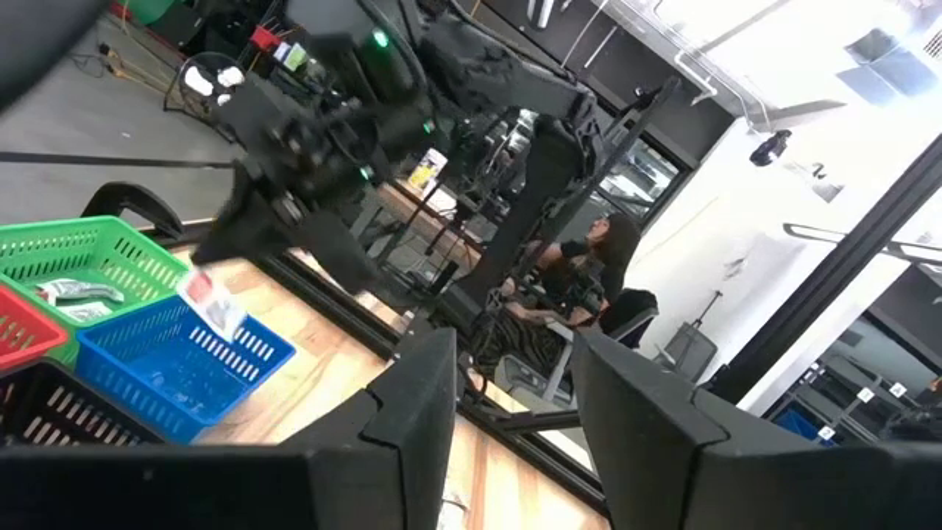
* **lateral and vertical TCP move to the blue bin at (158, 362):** 29.2 cm left; 16.6 cm down.
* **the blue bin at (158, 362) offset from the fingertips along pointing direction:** 27.0 cm.
